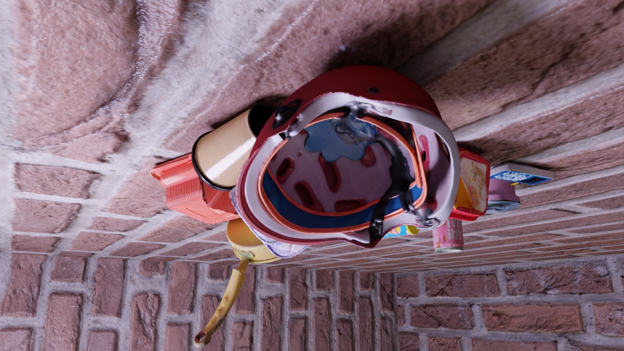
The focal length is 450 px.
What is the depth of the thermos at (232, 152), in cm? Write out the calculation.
Edge pixels: (257, 104), (215, 188)
Physical size across the view ≈ 13.0 cm
Apparent size = √((257 − 215)² + (188 − 104)²) = 94 px
Distance = focal length × physical size / apparent size = 450 × 13.0 / 94 = 62.2 cm
